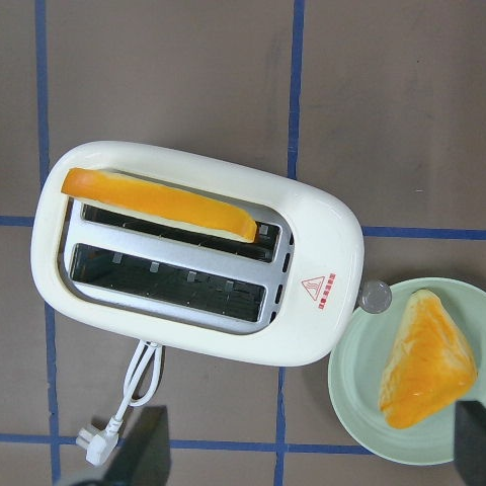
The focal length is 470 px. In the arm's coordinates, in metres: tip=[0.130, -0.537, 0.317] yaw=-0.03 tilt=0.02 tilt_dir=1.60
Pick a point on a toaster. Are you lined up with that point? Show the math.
Toaster: at (267, 301)
Going straight down, the gripper lands at: (292, 307)
Error right in the image ≈ -0.016 m
Error up in the image ≈ 0.004 m
Image right, in the arm's axes = (cos(yaw), sin(yaw)) = (cos(-0.03), sin(-0.03)) = (1.000, -0.030)
Image up, in the arm's axes = (-sin(yaw), cos(yaw)) = (0.030, 1.000)
Move = error right * image right + error up * image up = -0.016 * (1.000, -0.030) + 0.004 * (0.030, 1.000) = (-0.016, 0.004) m
Goal = tip + move = (0.130, -0.537) + (-0.016, 0.004) = (0.114, -0.533) m
Length of the move = sqrt((-0.016)^2 + 0.004^2) = 0.016 m
Lined up (within 0.02 m)? 0.016 < 0.02, so yes
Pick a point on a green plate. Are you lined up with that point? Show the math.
Green plate: at (357, 359)
Going straight down, the gripper lands at: (292, 307)
Error right in the image ≈ 0.072 m
Error up in the image ≈ -0.096 m
Image right, in the arm's axes = (cos(yaw), sin(yaw)) = (cos(-0.03), sin(-0.03)) = (1.000, -0.030)
Image up, in the arm's axes = (-sin(yaw), cos(yaw)) = (0.030, 1.000)
Move = error right * image right + error up * image up = 0.072 * (1.000, -0.030) + (-0.096) * (0.030, 1.000) = (0.069, -0.098) m
Goal = tip + move = (0.130, -0.537) + (0.069, -0.098) = (0.199, -0.635) m
Length of the move = sqrt(0.069^2 + (-0.098)^2) = 0.120 m
Lined up (within 0.02 m)? 0.120 >= 0.02, so no
